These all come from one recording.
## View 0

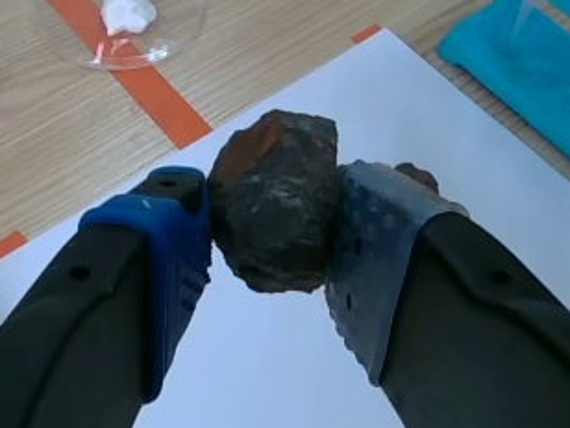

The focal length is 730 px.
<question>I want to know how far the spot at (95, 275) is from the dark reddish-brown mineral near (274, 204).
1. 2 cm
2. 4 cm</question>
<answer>2. 4 cm</answer>
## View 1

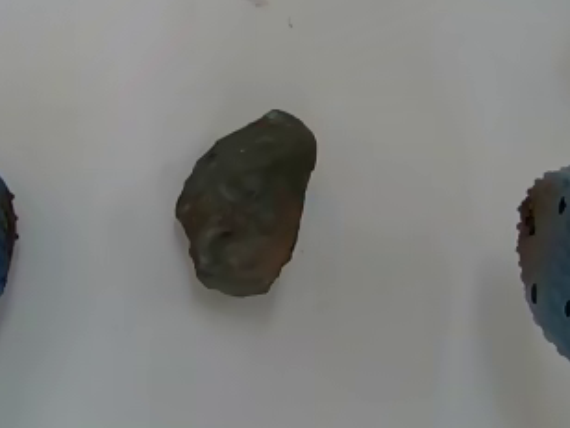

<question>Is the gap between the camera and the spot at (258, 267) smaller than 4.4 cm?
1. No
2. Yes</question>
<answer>1. No</answer>
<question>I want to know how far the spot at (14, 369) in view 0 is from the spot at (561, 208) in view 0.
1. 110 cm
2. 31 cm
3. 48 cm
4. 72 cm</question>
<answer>2. 31 cm</answer>
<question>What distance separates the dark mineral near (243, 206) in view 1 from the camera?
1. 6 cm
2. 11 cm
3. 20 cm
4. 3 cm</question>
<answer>2. 11 cm</answer>
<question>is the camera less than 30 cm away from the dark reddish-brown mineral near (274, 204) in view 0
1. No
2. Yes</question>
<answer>2. Yes</answer>
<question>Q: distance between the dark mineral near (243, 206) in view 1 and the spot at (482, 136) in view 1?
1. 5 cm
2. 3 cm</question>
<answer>1. 5 cm</answer>
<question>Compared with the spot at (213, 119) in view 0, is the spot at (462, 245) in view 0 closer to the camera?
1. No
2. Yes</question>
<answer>2. Yes</answer>
